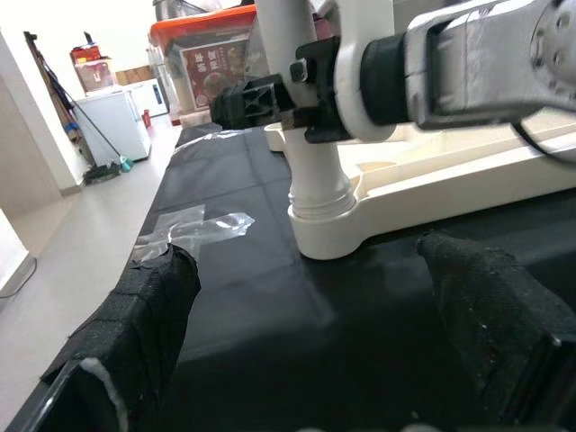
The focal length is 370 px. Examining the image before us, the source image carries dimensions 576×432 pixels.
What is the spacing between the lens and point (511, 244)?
0.262 m

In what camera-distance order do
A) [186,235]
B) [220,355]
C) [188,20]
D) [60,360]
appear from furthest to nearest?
[188,20], [186,235], [220,355], [60,360]

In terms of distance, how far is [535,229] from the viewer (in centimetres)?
27.3

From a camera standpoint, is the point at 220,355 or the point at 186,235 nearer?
the point at 220,355

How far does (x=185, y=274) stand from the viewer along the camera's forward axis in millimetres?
94

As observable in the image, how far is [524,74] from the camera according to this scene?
0.449 feet

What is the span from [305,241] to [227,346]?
0.098 meters

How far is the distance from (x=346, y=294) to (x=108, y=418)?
0.203 metres

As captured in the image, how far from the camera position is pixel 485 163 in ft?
0.953

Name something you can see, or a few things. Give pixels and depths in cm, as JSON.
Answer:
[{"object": "black cloth", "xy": [243, 287], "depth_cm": 28.1}]

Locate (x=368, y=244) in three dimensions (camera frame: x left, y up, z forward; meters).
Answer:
(-0.064, -0.022, 0.301)

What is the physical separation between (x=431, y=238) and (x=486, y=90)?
8.2 centimetres

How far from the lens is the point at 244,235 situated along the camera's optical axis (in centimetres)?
35.6

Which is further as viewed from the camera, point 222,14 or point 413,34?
point 222,14

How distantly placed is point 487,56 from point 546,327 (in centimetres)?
12.1

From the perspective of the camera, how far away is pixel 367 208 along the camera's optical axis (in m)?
0.286

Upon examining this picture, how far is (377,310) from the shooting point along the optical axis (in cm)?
23.5

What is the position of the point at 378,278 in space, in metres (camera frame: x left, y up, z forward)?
(-0.062, -0.043, 0.261)
